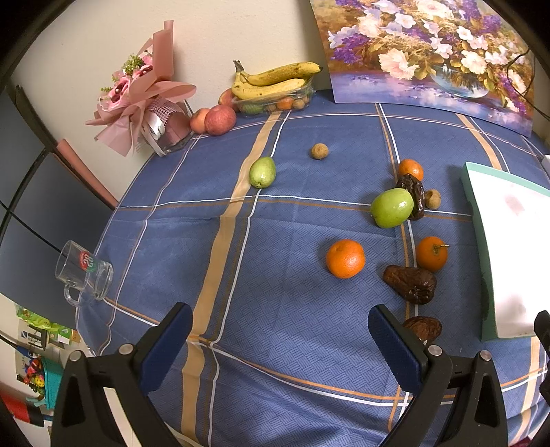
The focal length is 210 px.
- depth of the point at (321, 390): 155 mm
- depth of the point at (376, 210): 204 mm
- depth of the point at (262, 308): 213 mm
